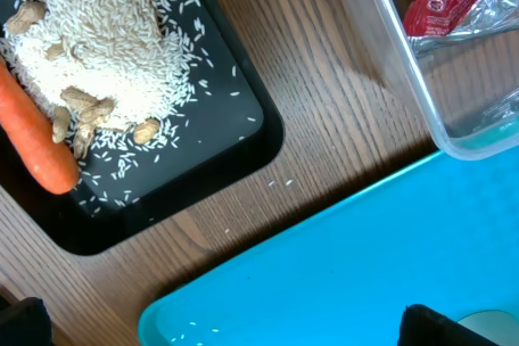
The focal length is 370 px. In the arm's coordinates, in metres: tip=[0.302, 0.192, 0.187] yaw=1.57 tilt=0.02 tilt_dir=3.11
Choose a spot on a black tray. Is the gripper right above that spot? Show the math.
Black tray: pixel (228, 145)
Where the gripper would land: (224, 120)
Gap right in the picture ≈ 0.002 m
Gap up in the picture ≈ -0.019 m
Picture right, in the arm's axes = (cos(yaw), sin(yaw)) = (cos(1.57), sin(1.57)) = (0.001, 1.000)
Picture up, in the arm's axes = (-sin(yaw), cos(yaw)) = (-1.000, 0.001)
Move = gap right · picture right + gap up · picture up = 0.002 · (0.001, 1.000) + (-0.019) · (-1.000, 0.001) = (0.019, 0.002) m
Target = tip + move = (0.302, 0.192) + (0.019, 0.002) = (0.321, 0.194) m
Distance to move = √(0.019² + 0.002²) = 0.019 m
Lined up (within 0.02 m)? 0.019 < 0.02, so yes
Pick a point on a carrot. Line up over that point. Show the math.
Carrot: pixel (48, 159)
Where the gripper would land: (224, 120)
Gap right in the picture ≈ -0.123 m
Gap up in the picture ≈ -0.022 m
Picture right, in the arm's axes = (cos(yaw), sin(yaw)) = (cos(1.57), sin(1.57)) = (0.001, 1.000)
Picture up, in the arm's axes = (-sin(yaw), cos(yaw)) = (-1.000, 0.001)
Move = gap right · picture right + gap up · picture up = -0.123 · (0.001, 1.000) + (-0.022) · (-1.000, 0.001) = (0.022, -0.123) m
Target = tip + move = (0.302, 0.192) + (0.022, -0.123) = (0.324, 0.069) m
Distance to move = √(0.022² + (-0.123)²) = 0.125 m
Lined up already (within 0.02 m)? 0.125 ≥ 0.02, so no
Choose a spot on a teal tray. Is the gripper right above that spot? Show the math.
Teal tray: pixel (458, 238)
Where the gripper would land: (224, 120)
Gap right in the picture ≈ 0.199 m
Gap up in the picture ≈ -0.098 m
Picture right, in the arm's axes = (cos(yaw), sin(yaw)) = (cos(1.57), sin(1.57)) = (0.001, 1.000)
Picture up, in the arm's axes = (-sin(yaw), cos(yaw)) = (-1.000, 0.001)
Move = gap right · picture right + gap up · picture up = 0.199 · (0.001, 1.000) + (-0.098) · (-1.000, 0.001) = (0.098, 0.199) m
Target = tip + move = (0.302, 0.192) + (0.098, 0.199) = (0.400, 0.391) m
Distance to move = √(0.098² + 0.199²) = 0.222 m
Lined up (within 0.02 m)? 0.222 ≥ 0.02, so no
